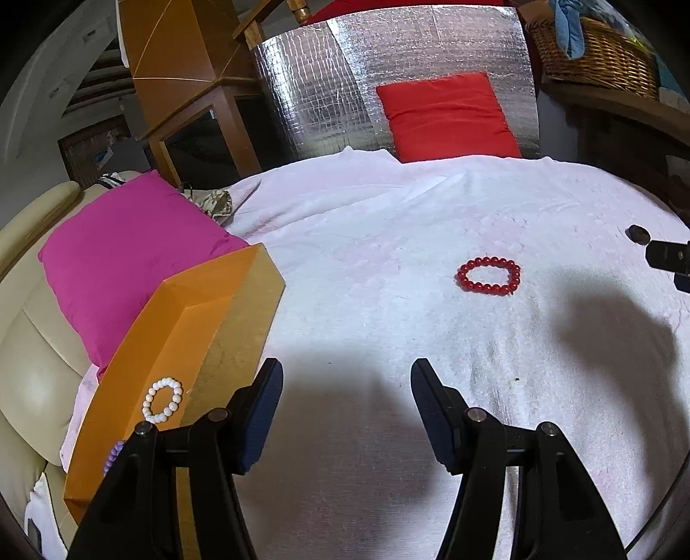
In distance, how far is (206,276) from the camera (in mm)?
327

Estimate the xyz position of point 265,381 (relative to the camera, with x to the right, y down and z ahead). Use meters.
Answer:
(-0.031, 0.034, 0.097)

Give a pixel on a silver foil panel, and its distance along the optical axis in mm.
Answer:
[327,95], 760 mm

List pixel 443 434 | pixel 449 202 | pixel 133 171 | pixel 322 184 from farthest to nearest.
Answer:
pixel 133 171, pixel 322 184, pixel 449 202, pixel 443 434

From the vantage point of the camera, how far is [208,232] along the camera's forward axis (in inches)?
17.76

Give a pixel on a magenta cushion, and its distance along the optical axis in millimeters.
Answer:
(124,254), 344 millimeters

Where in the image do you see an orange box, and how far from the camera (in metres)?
[193,310], 0.357 metres

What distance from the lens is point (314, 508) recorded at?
12.7 centimetres

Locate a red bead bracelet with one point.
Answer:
(489, 276)

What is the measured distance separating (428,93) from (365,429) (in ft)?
3.045

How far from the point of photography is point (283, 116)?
83.0 centimetres

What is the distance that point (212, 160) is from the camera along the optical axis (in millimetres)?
783

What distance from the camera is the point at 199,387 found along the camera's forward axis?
160 mm

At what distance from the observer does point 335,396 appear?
0.631 ft

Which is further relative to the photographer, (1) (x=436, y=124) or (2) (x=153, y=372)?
(1) (x=436, y=124)

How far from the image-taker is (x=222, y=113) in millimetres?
648

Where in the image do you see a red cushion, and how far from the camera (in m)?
[444, 116], 0.630 m

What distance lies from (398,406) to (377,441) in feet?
0.098

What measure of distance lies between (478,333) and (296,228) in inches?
15.61

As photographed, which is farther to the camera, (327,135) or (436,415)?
(327,135)

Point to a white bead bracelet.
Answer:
[162,399]

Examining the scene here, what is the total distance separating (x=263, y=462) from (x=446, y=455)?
0.149 metres

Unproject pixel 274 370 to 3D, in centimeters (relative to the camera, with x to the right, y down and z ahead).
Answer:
(-3.0, 3.2, 10.8)
